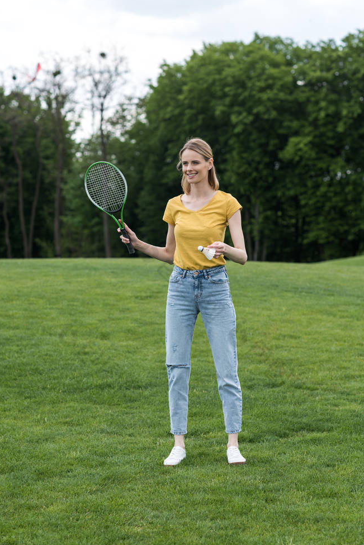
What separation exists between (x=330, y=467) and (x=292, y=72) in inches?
1414

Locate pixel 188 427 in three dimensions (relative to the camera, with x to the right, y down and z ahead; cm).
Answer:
(7, 163, 648)

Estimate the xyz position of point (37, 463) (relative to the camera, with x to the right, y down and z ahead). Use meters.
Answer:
(-1.26, 1.68, 5.41)

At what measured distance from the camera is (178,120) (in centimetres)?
4154

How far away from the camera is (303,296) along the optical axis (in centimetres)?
1394

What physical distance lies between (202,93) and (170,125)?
125 inches

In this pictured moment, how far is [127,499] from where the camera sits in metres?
4.54

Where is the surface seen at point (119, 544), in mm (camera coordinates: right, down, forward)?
(-394, 1712, 3881)

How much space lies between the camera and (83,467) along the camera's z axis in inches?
208

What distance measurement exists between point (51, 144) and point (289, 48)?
22194 millimetres

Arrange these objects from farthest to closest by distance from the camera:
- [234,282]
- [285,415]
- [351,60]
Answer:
[351,60]
[234,282]
[285,415]

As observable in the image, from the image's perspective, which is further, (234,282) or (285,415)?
(234,282)

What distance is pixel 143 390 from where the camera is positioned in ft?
26.3

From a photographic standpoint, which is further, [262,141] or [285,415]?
[262,141]

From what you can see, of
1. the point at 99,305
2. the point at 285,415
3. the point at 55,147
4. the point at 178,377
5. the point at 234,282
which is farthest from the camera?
the point at 55,147

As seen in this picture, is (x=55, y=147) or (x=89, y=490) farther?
(x=55, y=147)

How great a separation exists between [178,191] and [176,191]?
0.12m

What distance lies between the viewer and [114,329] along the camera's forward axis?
424 inches

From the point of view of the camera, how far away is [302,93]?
3761 centimetres

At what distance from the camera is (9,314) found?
451 inches

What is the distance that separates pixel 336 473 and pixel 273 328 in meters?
6.05

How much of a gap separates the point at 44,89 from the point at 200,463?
1666 inches

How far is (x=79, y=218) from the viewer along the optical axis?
49.0 metres
